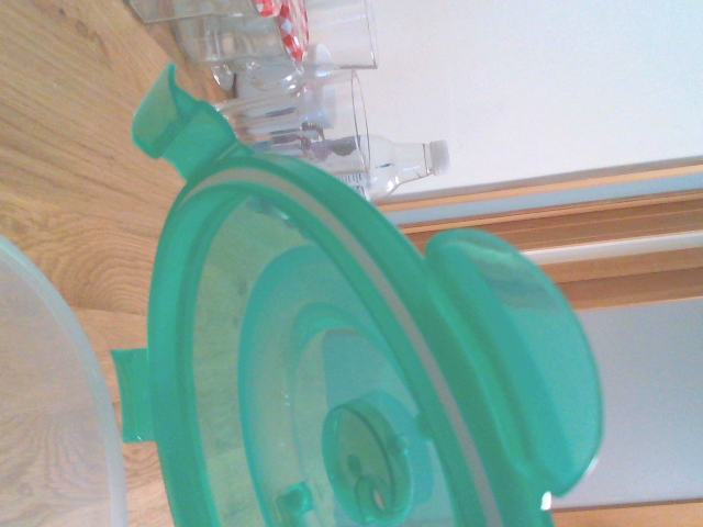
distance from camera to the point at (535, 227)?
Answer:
195.4 cm
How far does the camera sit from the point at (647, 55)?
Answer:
86.1 cm
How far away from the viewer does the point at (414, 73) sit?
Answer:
88.7 cm
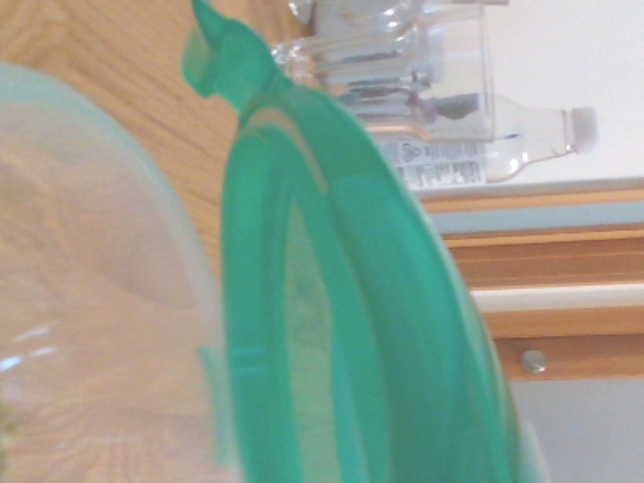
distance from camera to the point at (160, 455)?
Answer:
42.0 cm
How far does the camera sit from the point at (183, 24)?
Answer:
45.8 cm
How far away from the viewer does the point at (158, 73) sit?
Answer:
42.8 cm
